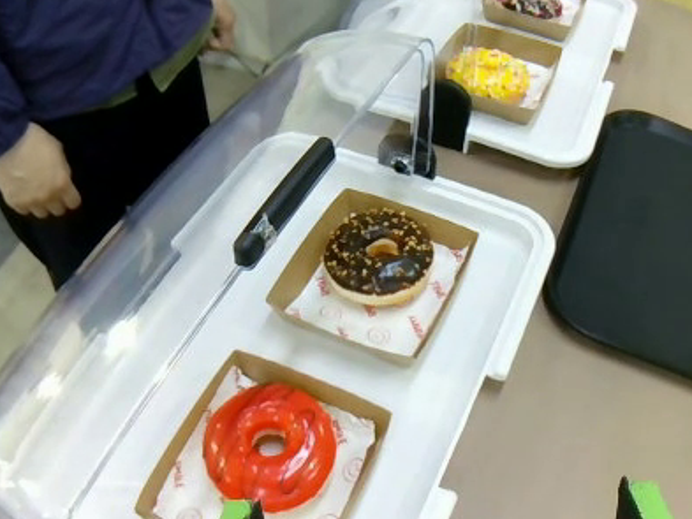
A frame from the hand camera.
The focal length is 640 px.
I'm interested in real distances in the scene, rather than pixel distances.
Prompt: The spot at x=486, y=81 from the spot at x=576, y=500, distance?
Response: About 46.4 cm.

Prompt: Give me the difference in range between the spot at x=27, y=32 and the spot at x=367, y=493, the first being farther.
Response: About 13.2 cm.

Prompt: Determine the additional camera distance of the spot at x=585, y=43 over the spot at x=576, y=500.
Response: About 36.8 cm.

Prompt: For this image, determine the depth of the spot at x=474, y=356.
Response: About 50.1 cm.

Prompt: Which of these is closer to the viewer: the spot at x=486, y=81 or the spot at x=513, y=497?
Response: The spot at x=513, y=497.

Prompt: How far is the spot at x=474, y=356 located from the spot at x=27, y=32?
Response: About 53.2 cm.

